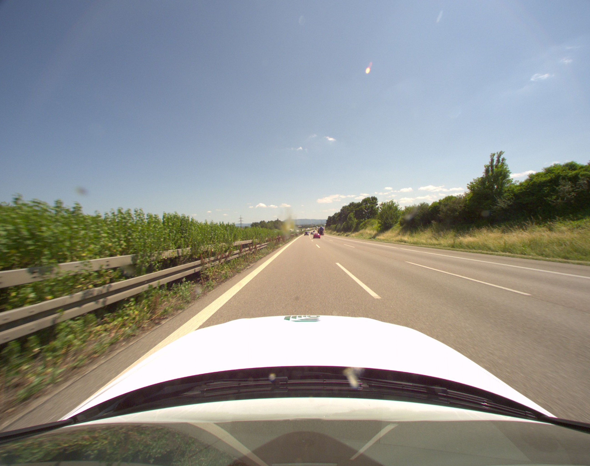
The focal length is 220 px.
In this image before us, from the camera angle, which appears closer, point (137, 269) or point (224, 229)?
point (137, 269)

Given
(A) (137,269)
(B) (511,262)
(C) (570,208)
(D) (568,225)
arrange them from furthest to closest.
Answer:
(C) (570,208), (D) (568,225), (B) (511,262), (A) (137,269)

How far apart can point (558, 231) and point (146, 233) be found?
75.3 ft

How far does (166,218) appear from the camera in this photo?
5.50m

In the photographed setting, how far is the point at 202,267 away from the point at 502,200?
26.9 metres

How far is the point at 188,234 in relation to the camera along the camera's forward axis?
20.6 ft

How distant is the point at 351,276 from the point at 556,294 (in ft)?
16.5

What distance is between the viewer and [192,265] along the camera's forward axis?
6131 mm

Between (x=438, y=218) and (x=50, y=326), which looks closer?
(x=50, y=326)

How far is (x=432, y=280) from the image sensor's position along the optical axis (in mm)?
6890

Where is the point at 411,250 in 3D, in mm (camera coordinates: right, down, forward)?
(9591, 1557, 18790)

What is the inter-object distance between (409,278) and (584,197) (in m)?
18.6

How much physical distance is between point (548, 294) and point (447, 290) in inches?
87.5

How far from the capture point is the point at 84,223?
3367mm

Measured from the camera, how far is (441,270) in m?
8.71

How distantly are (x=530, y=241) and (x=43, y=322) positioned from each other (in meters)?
23.2

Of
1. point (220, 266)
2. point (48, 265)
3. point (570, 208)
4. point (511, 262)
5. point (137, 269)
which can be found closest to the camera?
point (48, 265)

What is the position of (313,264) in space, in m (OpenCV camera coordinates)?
(0.72, 1.57, 10.84)

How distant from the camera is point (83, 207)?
3348 millimetres

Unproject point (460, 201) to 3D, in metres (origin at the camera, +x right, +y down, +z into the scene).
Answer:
(19.46, -3.62, 26.57)

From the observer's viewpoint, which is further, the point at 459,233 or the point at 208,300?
the point at 459,233

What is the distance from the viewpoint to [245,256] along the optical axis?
11.7 metres

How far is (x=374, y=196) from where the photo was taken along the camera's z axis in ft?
256
